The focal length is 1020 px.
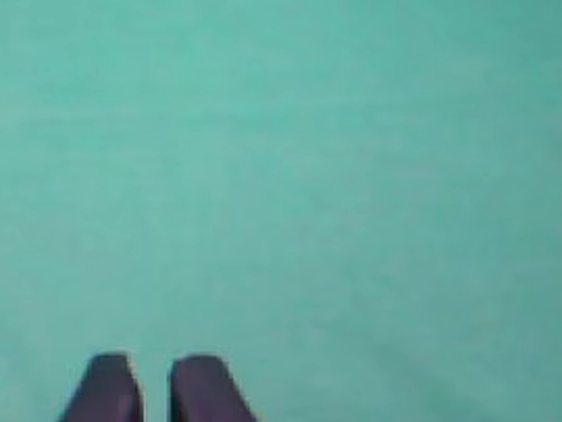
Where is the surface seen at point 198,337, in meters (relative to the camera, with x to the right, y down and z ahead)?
(-0.025, 0.038, 0.313)

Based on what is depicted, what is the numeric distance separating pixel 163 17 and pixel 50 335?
0.18 meters

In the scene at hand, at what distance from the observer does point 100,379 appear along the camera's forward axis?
0.10m

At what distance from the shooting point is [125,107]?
39.7cm

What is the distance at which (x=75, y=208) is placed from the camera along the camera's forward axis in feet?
1.16

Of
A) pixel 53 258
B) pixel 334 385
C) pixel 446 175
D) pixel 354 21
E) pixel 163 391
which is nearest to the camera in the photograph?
pixel 163 391

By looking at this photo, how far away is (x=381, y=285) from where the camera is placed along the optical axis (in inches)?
13.04

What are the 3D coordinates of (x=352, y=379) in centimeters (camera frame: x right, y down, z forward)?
(2.0, 4.8, 30.4)

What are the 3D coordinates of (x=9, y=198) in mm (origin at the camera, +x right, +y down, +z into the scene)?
(-97, -4, 357)

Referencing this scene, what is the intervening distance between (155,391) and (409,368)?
0.21m

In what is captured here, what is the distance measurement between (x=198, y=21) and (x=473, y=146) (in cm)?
13.4

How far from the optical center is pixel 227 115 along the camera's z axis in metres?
0.40

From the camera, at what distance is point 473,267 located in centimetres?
33.8

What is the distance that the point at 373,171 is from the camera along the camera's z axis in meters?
0.37

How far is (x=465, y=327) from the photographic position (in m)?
0.32

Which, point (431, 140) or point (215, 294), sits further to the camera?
point (431, 140)

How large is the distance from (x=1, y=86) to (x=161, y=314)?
14.3cm

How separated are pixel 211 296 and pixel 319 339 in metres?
0.04

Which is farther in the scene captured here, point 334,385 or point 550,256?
point 550,256

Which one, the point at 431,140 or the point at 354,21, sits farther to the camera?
the point at 354,21

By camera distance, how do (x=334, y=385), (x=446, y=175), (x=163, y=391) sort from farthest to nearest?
(x=446, y=175) → (x=334, y=385) → (x=163, y=391)

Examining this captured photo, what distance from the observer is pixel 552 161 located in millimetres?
376

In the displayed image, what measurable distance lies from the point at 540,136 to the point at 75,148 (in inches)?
6.71
